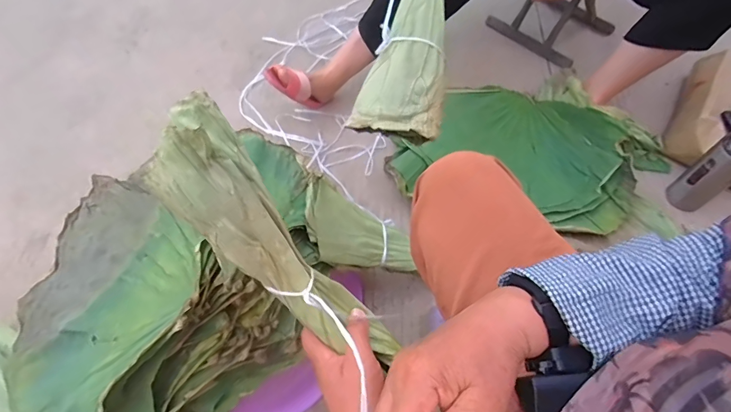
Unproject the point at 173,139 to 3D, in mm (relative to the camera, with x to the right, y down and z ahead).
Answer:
(-175, -61, 373)

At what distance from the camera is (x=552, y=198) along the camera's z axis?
3.330ft

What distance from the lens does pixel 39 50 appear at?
5.064 feet

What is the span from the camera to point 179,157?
38.2cm

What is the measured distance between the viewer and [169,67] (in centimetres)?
128.3

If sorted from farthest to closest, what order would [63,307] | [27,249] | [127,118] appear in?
[127,118], [27,249], [63,307]

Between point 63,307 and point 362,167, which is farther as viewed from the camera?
point 362,167

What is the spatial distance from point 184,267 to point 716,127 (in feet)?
3.863

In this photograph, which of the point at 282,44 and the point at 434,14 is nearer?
the point at 434,14

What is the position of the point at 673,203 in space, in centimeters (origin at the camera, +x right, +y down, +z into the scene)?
(76.1, -0.7, 101.4)

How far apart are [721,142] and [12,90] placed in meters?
2.080

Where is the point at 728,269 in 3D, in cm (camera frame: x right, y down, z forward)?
(25.9, 4.6, 29.3)

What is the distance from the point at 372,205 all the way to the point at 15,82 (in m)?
1.394

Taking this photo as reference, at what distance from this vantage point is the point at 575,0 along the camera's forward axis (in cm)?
136.3

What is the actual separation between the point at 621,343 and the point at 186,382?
53.9cm

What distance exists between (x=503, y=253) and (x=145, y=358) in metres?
0.464

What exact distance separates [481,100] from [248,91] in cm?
70.4

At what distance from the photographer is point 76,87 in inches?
54.70

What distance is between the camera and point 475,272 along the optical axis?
525mm

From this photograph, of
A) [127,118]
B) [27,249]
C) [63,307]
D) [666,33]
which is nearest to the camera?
[63,307]

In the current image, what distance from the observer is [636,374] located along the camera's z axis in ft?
0.865

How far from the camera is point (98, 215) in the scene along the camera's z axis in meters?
0.713

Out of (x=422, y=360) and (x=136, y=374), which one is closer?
(x=422, y=360)
